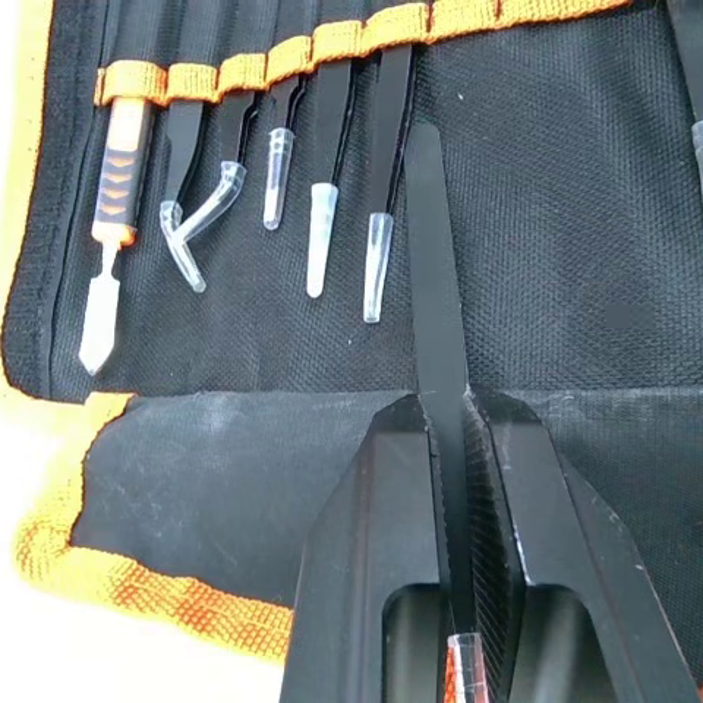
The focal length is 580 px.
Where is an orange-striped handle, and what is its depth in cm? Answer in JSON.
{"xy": [129, 123], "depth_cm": 15.3}
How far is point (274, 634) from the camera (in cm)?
10.9
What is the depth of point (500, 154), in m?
0.122
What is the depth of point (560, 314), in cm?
11.0
